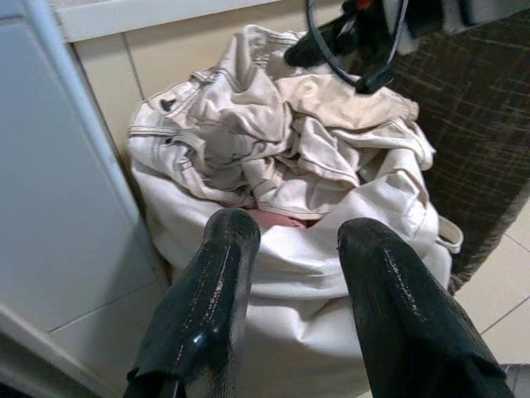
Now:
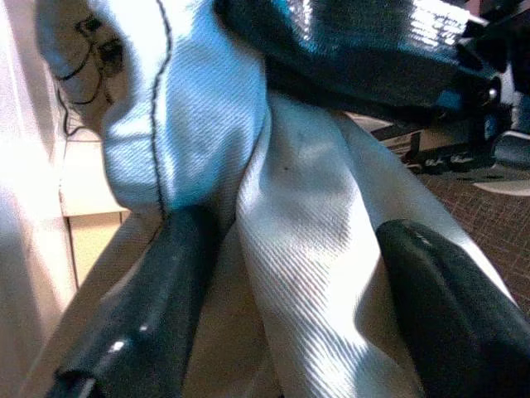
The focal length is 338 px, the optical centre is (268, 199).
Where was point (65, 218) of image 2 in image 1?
[70, 42]
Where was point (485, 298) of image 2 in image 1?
on the gripper
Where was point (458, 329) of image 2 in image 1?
on the gripper
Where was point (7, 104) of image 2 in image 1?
out of view
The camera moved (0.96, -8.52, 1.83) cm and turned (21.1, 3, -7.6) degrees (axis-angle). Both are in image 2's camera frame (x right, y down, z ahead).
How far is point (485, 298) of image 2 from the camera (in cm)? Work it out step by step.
Match in image 1: it moves with the camera, so can't triangulate
Depth by eye ≈ 6.1 cm
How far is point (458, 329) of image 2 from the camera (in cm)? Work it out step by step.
Match in image 1: it moves with the camera, so can't triangulate
Depth by eye ≈ 6.0 cm
